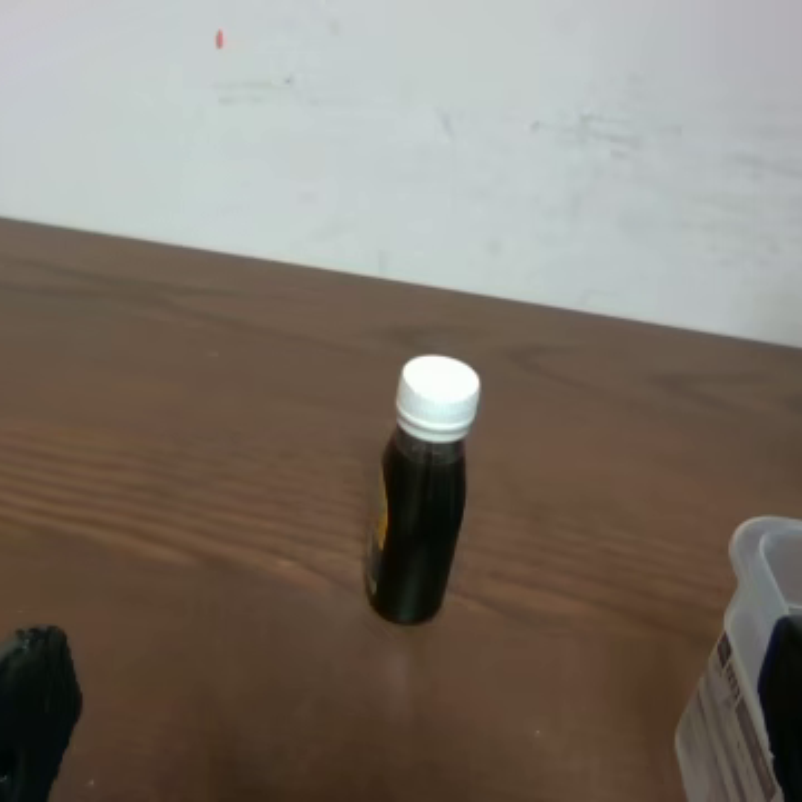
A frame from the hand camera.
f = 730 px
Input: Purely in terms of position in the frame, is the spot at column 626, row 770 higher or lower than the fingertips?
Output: Lower.
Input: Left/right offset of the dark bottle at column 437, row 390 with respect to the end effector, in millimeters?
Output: 13 millimeters right.
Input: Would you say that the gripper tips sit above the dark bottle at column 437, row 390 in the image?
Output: No.
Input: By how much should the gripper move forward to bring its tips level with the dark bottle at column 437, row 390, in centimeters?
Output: Roughly 16.4 centimeters.
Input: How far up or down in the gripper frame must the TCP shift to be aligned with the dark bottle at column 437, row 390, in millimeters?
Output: 38 millimeters down.
